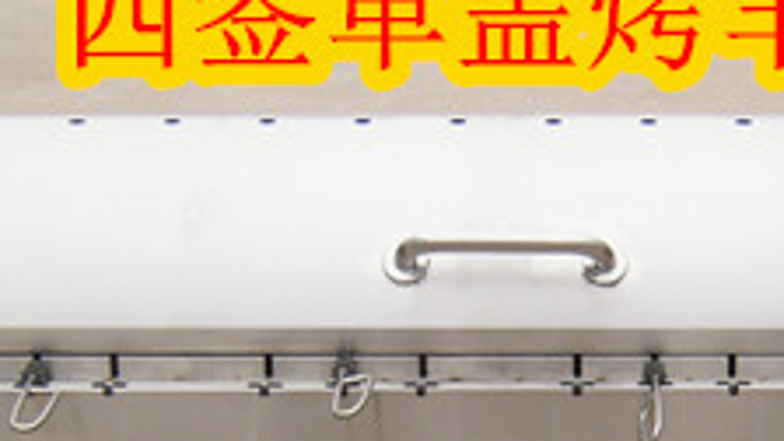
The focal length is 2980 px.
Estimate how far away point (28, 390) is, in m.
2.881
